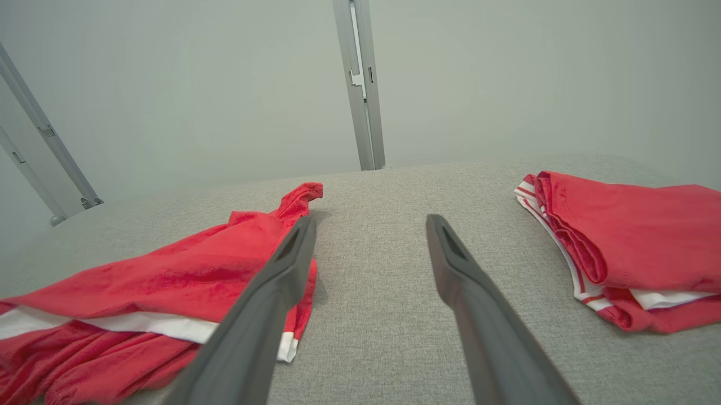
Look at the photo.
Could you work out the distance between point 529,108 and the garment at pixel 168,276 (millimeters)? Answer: 730 mm
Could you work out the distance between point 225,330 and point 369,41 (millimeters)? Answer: 664 mm
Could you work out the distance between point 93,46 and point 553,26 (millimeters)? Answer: 1044 mm
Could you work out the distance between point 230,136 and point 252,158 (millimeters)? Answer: 77 mm
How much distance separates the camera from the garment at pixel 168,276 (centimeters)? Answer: 21.7 cm
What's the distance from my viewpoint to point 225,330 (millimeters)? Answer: 65 mm
